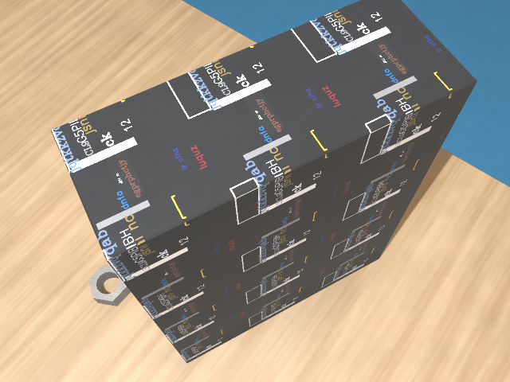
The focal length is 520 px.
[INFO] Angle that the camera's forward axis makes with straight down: 28 deg
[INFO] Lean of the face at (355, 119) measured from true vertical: 90 deg
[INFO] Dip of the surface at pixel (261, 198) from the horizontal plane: 90 deg
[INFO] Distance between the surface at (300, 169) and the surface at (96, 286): 240 millimeters
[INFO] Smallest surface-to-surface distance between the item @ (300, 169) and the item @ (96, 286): 16 millimeters
